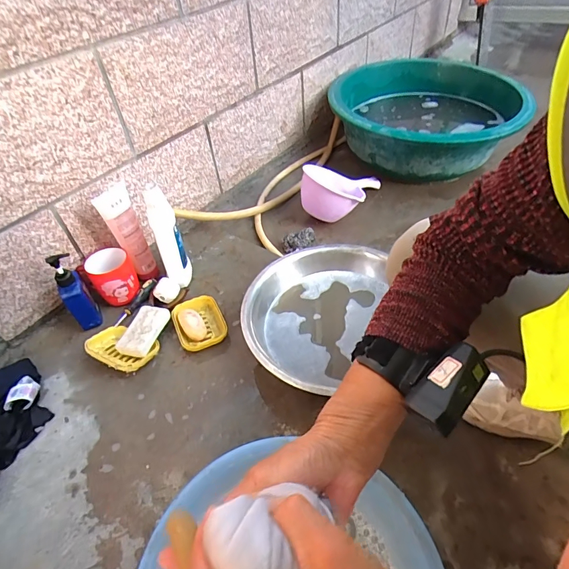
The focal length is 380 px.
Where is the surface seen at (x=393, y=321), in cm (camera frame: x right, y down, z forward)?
(8.9, 3.0, 31.2)

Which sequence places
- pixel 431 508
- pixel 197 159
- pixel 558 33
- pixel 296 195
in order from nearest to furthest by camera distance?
pixel 431 508
pixel 197 159
pixel 296 195
pixel 558 33

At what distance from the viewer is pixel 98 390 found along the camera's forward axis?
26.81 inches

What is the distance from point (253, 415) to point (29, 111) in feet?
2.032

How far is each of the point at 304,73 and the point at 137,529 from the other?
3.867ft

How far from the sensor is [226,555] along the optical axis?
0.614ft

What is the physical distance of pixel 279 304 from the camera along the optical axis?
74.8cm

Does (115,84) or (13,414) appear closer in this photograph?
(13,414)

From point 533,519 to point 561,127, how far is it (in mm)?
518

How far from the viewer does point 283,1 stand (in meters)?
0.954

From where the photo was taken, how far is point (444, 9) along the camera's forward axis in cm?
183.4

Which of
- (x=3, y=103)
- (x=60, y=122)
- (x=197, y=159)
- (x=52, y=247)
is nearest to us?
(x=3, y=103)

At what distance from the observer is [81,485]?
22.33 inches

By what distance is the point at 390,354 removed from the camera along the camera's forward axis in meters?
0.299

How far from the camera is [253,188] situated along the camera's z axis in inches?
44.50

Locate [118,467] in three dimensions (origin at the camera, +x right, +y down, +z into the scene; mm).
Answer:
(-253, 279, 583)

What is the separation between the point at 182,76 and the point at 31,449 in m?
0.761

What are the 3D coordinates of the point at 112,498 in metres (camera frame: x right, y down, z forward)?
(-0.248, 0.309, 0.551)

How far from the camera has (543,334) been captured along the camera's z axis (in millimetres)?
253

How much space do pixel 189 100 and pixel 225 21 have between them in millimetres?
190

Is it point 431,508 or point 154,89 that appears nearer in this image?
point 431,508

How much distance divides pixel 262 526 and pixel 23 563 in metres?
0.515

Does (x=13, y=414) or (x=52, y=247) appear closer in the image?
(x=13, y=414)
